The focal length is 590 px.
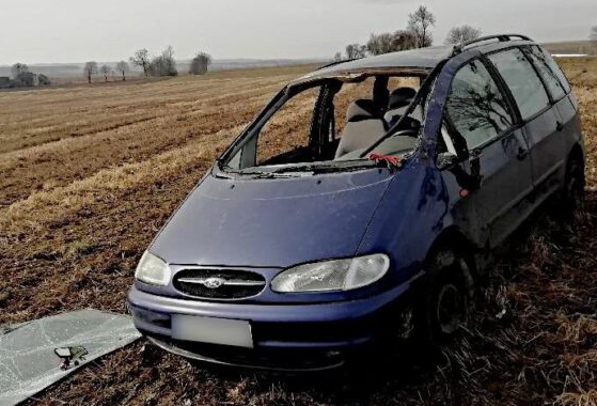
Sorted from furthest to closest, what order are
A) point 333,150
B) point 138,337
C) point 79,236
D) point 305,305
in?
point 79,236 > point 333,150 > point 138,337 > point 305,305

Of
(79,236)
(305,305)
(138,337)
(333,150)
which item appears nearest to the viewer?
(305,305)

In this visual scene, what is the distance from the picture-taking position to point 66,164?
44.4 feet

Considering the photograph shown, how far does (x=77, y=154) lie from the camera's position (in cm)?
1499

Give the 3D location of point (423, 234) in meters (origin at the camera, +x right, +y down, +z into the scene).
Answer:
(0.62, 0.16, 2.93)

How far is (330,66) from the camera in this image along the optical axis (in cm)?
478

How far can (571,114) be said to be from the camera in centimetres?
525

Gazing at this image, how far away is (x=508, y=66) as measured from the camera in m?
4.64

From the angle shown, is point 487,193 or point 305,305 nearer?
point 305,305

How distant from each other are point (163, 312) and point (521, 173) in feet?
8.49

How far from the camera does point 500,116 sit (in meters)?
4.09

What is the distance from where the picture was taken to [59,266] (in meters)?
5.89

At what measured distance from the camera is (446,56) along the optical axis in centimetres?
401

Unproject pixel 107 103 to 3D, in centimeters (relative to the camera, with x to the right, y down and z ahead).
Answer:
(-1347, -703, 4184)

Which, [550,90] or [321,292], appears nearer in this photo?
[321,292]

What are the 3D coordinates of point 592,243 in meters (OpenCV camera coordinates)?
(2.33, 0.32, 4.70)

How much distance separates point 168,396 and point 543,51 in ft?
14.7

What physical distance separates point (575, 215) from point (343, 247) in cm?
326

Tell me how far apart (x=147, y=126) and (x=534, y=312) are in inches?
742

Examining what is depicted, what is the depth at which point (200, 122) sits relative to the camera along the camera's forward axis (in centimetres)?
2070

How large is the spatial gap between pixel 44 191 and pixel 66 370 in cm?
739

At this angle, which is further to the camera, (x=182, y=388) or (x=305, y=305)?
(x=182, y=388)

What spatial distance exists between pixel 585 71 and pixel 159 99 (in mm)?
25732
